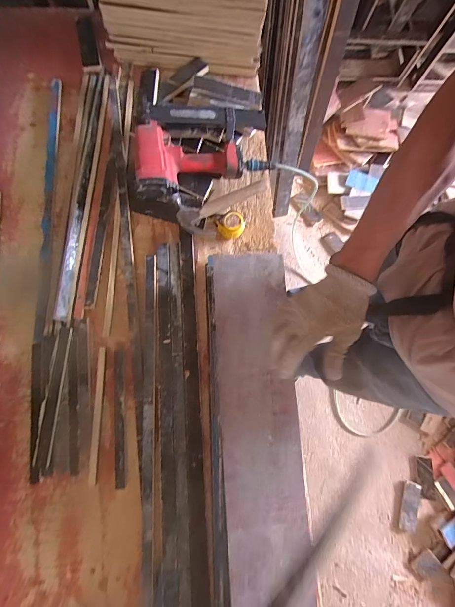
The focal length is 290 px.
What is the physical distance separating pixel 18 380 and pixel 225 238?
575mm

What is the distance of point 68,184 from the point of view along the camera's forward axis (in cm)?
72.1

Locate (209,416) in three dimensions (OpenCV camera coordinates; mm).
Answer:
(-39, 252, 645)

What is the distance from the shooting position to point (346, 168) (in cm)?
154.7

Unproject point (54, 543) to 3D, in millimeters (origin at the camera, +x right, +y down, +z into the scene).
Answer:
(-357, 495, 596)

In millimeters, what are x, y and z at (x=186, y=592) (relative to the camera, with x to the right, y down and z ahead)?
(-82, 578, 577)

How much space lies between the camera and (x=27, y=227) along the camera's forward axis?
69.7 cm

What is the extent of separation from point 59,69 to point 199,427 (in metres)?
0.98

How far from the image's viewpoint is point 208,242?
72.2cm

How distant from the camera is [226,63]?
80.6cm

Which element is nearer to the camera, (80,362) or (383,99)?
(80,362)

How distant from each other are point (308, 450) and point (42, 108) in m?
1.52

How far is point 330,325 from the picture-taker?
37.0 centimetres

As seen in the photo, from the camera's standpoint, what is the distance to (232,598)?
0.52m

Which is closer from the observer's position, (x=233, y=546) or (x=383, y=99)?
(x=233, y=546)

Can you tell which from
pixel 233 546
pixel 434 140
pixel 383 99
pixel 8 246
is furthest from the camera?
pixel 383 99

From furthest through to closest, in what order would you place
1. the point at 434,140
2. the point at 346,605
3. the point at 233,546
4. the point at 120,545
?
the point at 346,605, the point at 120,545, the point at 233,546, the point at 434,140

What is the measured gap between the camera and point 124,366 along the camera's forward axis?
2.147 feet

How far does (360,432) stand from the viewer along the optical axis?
4.302 ft

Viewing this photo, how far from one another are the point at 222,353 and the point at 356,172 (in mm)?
1386

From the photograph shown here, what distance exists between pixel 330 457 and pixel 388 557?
461 mm

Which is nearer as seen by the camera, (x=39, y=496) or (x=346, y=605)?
(x=39, y=496)

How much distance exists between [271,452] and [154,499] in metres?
0.27
